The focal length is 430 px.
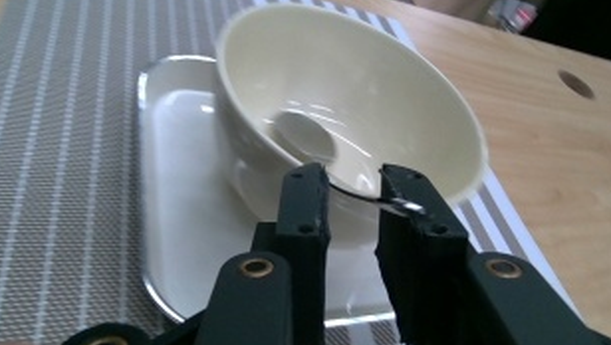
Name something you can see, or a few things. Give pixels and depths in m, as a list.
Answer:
- white square plate (181, 207): 0.190 m
- metal spoon (306, 135): 0.209 m
- cream bowl (360, 96): 0.228 m

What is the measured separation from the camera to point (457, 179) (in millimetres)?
178

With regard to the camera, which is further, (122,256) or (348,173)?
(348,173)

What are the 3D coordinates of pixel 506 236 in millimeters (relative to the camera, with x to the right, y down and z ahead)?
(124, 40, 262)

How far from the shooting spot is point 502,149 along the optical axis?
1.075ft

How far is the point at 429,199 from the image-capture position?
0.091 metres

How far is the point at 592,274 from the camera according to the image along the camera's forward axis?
26.9 cm

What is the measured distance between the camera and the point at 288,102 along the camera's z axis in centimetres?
22.1

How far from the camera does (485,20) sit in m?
1.982

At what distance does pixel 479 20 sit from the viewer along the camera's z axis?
76.25 inches

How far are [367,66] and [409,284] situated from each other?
160 mm

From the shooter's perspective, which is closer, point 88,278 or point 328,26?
point 88,278

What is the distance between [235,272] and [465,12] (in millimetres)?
2181

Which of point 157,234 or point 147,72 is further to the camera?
point 147,72

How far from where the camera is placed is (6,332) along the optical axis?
13.8cm

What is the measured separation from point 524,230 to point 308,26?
0.188 meters

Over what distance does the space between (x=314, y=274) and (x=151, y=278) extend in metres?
0.091

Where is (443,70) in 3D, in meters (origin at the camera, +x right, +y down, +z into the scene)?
(0.123, -0.091, 0.380)
